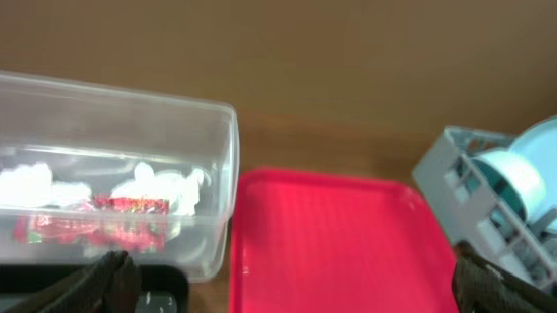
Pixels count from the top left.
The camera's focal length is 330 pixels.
The distance between the lens and point (506,266) is 387 mm.
A string stretched from point (103,48) to point (67,29) would measure 51 mm.
Relative to the camera, point (67,29) sits at a depth of 501 mm.
